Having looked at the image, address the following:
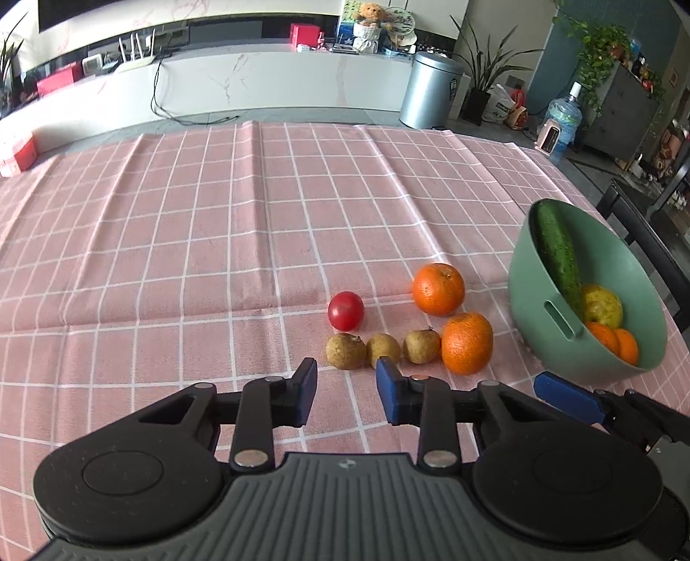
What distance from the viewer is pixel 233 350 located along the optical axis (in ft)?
0.70

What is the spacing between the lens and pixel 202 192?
31.1 cm

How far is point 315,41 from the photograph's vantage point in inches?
48.79

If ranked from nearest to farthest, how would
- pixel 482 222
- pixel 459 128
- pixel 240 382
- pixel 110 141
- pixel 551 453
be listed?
pixel 551 453 → pixel 240 382 → pixel 482 222 → pixel 110 141 → pixel 459 128

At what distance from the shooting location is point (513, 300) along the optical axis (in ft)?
0.82

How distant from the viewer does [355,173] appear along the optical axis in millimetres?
371

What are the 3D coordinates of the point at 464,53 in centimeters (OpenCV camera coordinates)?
(73.0, -145.3, 150.1)

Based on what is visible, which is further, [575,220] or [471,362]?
[575,220]

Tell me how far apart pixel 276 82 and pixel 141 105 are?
2.200 feet

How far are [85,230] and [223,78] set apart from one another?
4.342ft

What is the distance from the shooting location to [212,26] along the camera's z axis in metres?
1.13

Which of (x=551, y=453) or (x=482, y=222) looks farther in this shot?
(x=482, y=222)

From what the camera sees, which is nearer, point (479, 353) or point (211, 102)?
point (479, 353)

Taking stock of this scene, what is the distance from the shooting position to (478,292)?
0.28 m

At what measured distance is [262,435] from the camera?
6.9cm

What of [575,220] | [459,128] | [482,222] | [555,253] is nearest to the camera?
[555,253]

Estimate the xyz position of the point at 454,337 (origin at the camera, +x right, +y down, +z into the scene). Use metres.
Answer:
(0.073, 0.033, 0.206)

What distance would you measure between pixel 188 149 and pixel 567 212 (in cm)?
46.5

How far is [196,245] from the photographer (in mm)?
265

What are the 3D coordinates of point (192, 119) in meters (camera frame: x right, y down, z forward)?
(-0.726, -0.797, 1.239)

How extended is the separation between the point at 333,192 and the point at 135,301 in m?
0.23

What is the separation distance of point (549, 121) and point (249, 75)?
185.1 cm

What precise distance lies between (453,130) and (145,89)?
5.245 feet
